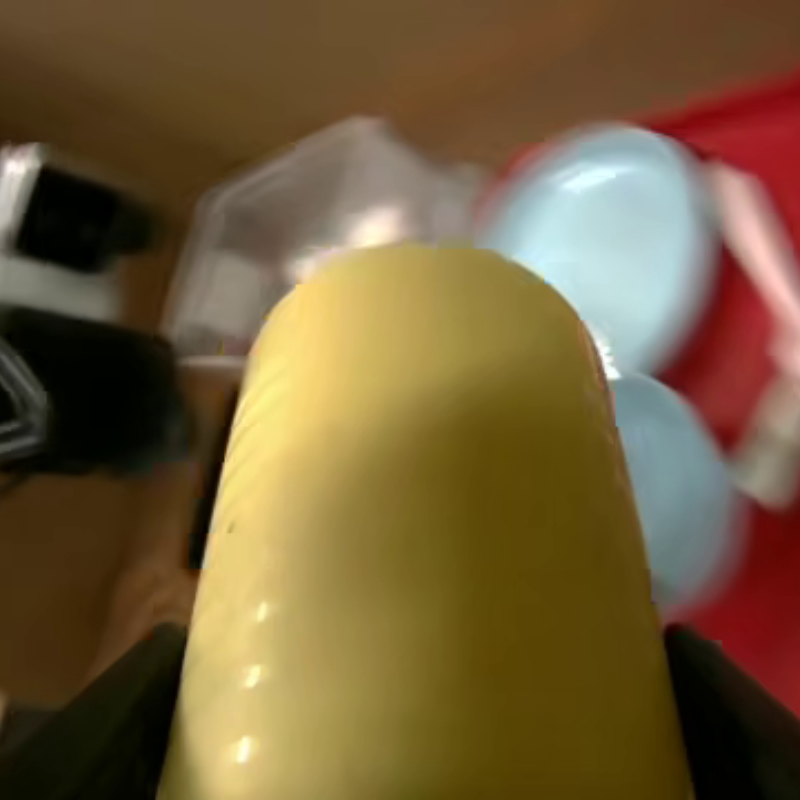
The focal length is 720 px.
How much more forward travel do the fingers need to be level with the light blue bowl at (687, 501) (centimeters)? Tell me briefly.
Estimated 18.4 centimeters.

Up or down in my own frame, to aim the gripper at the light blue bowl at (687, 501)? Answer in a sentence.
Move the gripper down.

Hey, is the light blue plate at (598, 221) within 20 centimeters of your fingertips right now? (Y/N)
N

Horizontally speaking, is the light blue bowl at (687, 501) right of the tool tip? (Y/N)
Y

